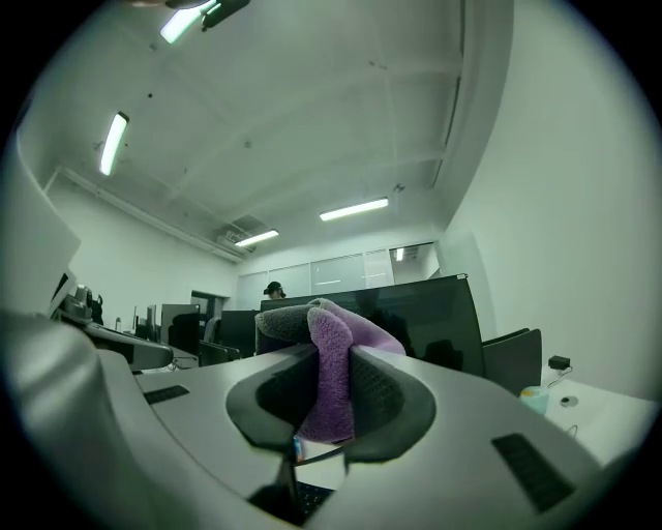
Is there a purple cloth in view? Yes
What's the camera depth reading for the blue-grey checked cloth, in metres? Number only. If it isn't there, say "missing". missing
